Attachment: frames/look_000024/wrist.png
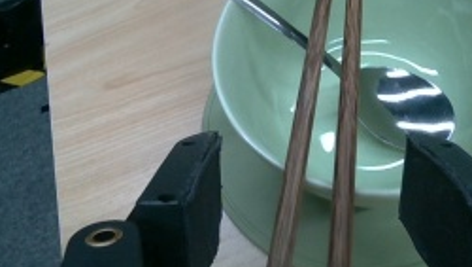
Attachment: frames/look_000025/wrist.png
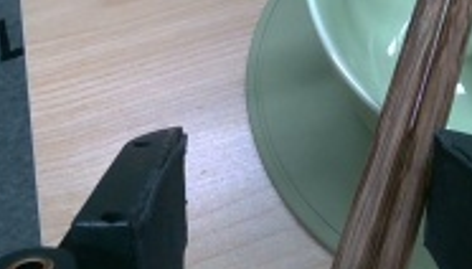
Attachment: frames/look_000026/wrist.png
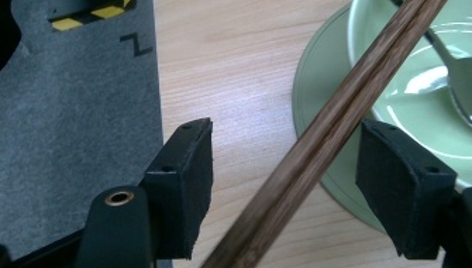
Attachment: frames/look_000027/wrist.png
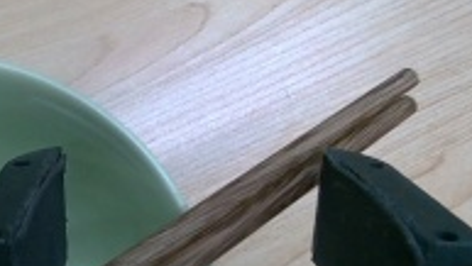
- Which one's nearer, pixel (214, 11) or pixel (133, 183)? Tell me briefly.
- Should be pixel (133, 183).
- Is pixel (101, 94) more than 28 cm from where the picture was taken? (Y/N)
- N
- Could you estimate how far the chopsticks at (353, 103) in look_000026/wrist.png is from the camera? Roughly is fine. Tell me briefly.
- That's 9 cm.
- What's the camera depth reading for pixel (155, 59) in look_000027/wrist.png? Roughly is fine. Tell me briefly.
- 20 cm.
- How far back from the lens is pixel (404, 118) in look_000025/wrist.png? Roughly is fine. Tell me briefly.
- The camera is 10 cm from pixel (404, 118) in look_000025/wrist.png.
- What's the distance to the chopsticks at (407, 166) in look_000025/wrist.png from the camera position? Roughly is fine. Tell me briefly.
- 9 cm, roughly.
